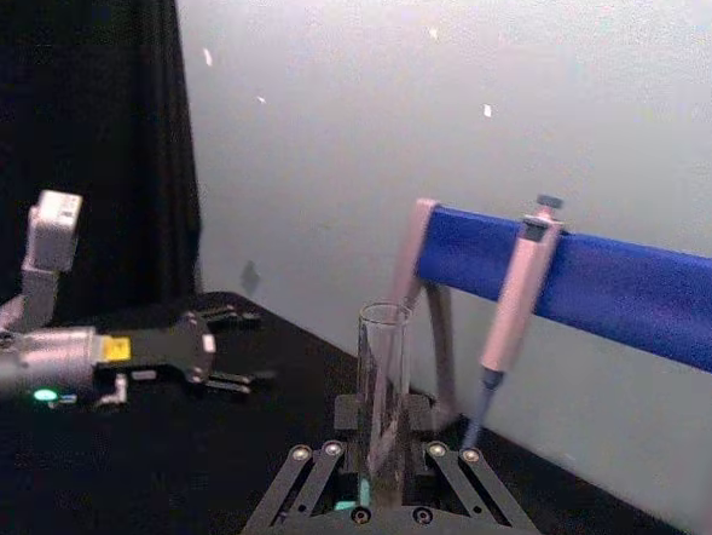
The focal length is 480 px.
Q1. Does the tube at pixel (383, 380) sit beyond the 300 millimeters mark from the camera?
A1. Nope

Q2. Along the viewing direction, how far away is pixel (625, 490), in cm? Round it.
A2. 47 centimeters

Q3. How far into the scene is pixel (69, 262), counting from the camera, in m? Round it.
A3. 0.33 meters

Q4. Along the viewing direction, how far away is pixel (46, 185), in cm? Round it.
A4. 88 centimeters

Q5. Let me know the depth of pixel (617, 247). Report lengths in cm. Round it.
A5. 33 centimeters

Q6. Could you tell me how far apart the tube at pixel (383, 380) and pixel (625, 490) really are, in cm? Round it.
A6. 45 centimeters

